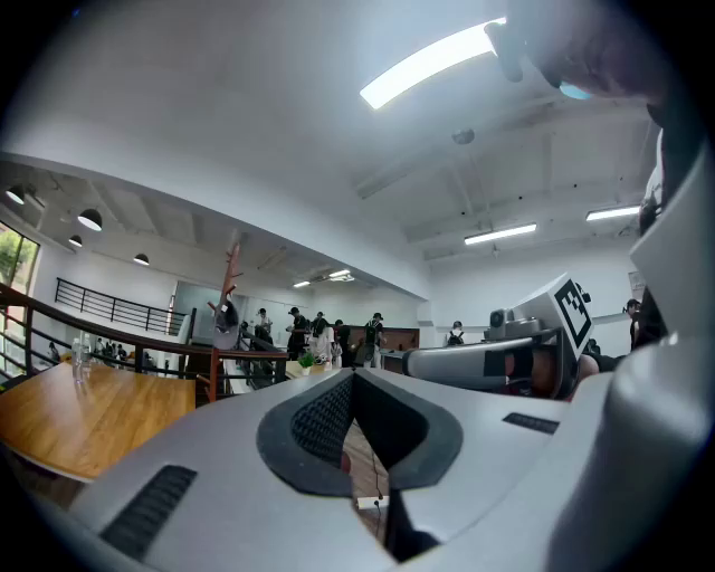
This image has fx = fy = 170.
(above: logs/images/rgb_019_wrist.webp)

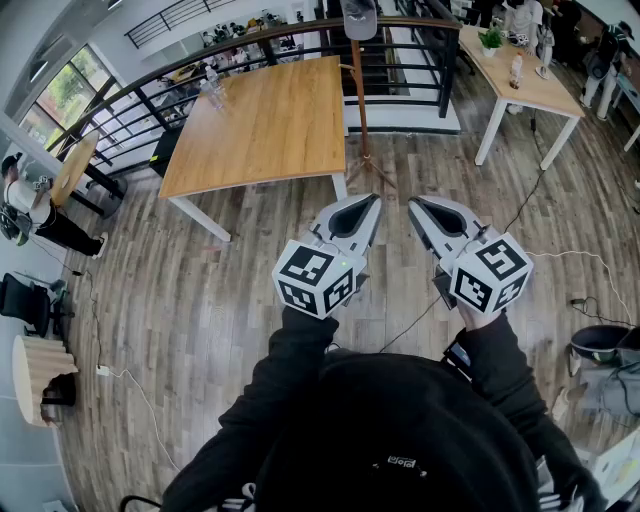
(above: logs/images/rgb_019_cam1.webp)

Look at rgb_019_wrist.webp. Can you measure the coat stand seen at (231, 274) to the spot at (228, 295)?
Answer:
roughly 0.12 m
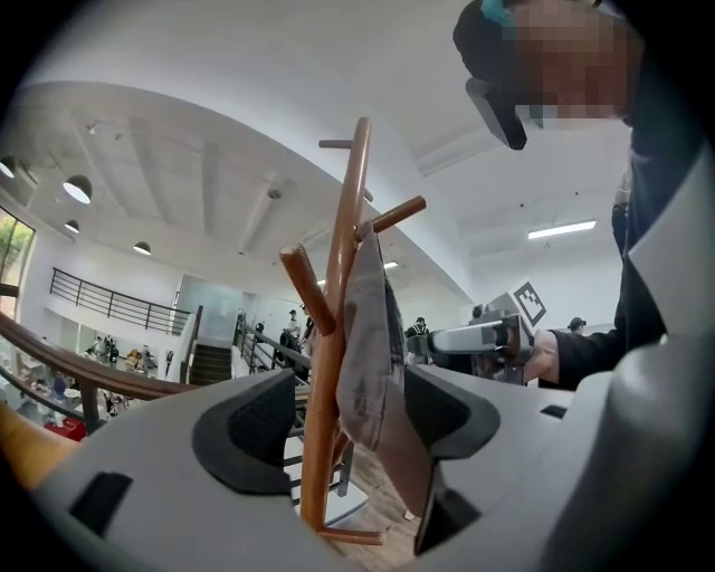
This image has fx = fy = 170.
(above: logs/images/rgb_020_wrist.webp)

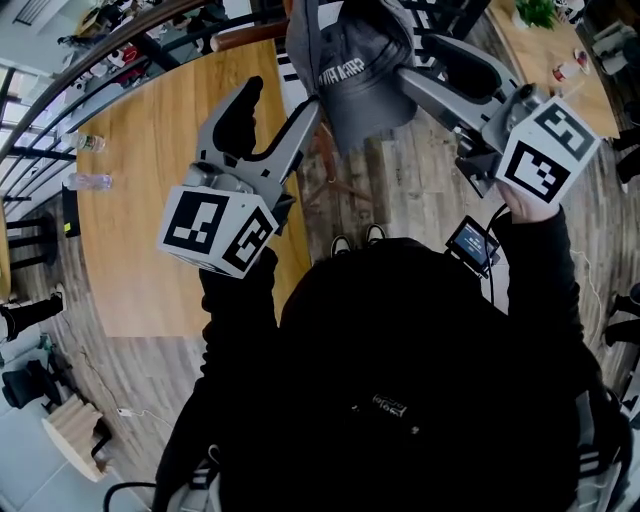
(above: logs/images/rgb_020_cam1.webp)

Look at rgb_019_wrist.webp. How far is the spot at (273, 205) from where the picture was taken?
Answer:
roughly 1.62 m
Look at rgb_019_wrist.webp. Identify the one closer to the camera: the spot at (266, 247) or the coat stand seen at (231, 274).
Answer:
the coat stand seen at (231, 274)
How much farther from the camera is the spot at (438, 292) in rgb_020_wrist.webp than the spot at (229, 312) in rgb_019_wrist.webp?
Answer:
3.38 m
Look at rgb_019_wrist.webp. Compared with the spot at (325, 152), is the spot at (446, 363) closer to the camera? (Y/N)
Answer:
Y
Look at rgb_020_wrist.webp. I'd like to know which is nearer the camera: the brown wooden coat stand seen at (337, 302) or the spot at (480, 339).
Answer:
the brown wooden coat stand seen at (337, 302)
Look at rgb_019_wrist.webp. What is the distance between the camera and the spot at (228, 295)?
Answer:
roughly 0.81 m
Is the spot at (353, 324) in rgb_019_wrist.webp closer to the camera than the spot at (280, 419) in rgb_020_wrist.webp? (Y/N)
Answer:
N
